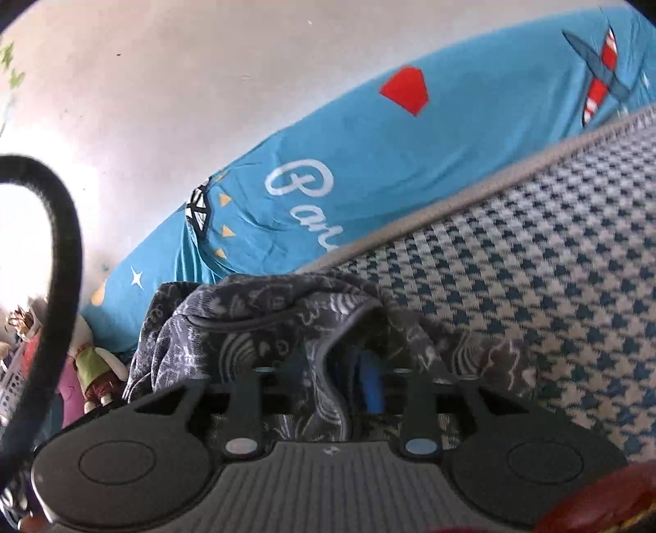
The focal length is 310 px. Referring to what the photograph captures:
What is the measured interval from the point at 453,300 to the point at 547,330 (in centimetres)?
8.9

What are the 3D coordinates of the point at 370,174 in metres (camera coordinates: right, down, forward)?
(0.049, -0.130, 0.348)

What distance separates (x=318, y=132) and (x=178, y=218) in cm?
25.6

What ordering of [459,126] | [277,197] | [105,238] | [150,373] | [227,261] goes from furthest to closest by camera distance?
[105,238]
[227,261]
[277,197]
[459,126]
[150,373]

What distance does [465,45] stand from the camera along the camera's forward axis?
0.264 metres

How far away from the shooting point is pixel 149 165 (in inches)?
17.21

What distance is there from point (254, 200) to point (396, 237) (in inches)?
7.46

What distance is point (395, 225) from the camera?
0.358 meters

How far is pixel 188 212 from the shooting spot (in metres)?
0.418

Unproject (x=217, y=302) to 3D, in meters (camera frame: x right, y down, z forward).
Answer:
(-0.087, 0.015, 0.224)

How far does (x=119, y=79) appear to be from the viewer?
0.328m

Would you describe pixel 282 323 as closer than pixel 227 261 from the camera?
Yes

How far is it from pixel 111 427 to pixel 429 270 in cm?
28.4

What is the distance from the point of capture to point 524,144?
0.287 meters

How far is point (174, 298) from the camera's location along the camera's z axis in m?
0.303

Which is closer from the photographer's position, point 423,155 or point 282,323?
point 282,323

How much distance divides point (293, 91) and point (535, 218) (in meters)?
0.353

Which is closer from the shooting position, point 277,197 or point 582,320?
point 582,320

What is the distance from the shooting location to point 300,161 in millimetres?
356

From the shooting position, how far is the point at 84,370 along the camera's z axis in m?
0.498

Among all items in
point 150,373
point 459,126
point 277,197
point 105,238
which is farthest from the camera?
point 105,238

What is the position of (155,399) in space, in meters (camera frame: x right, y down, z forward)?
(-0.048, 0.032, 0.070)

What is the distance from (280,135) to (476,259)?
0.922 ft
